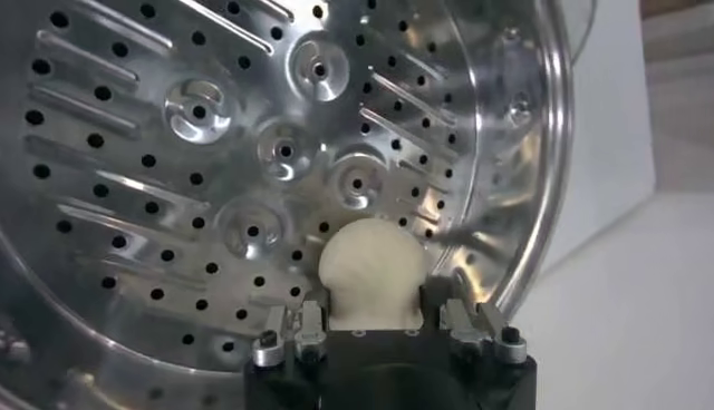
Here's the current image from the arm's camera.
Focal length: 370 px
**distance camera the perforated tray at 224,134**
8.1 inches

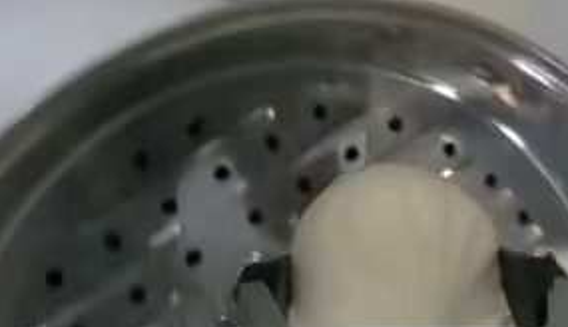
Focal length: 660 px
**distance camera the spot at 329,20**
9.1 inches

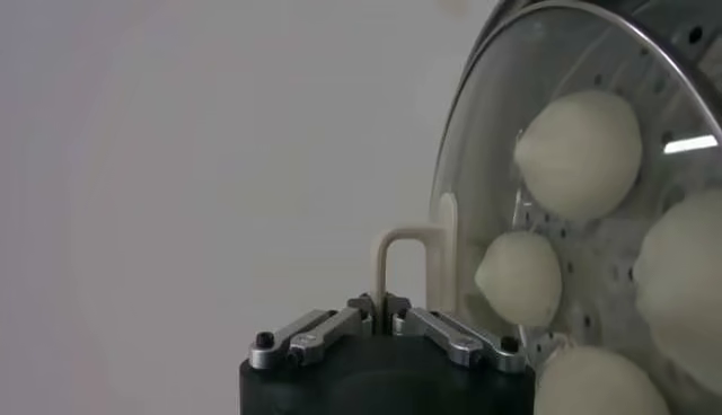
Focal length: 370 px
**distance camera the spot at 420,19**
20.6 inches

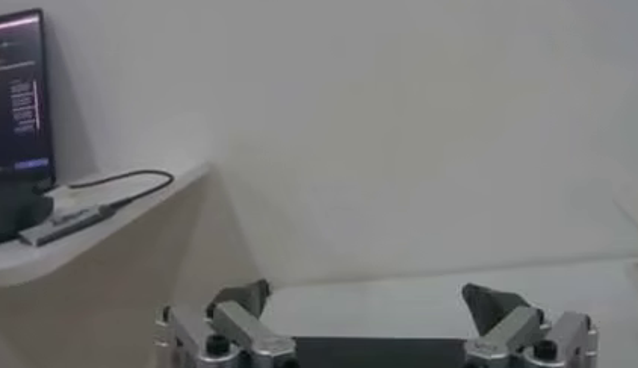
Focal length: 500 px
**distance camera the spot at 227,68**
27.5 inches

